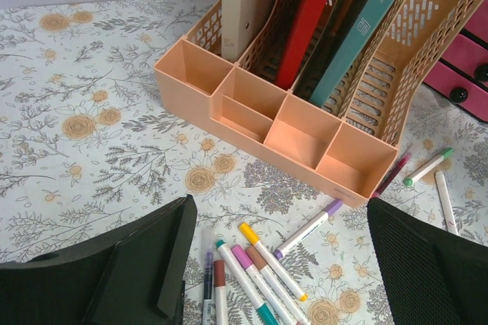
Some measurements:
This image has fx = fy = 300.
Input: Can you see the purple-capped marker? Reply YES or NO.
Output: YES
